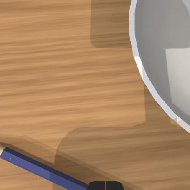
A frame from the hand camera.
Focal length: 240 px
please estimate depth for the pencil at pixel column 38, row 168 0.146m.
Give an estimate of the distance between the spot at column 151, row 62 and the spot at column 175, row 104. 0.030m.
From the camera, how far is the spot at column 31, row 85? 0.162m.
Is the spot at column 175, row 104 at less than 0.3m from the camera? Yep.
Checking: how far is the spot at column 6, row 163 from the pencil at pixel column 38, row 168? 0.024m.
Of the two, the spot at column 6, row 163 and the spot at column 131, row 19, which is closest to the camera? The spot at column 131, row 19.
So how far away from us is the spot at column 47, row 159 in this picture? 0.154m.
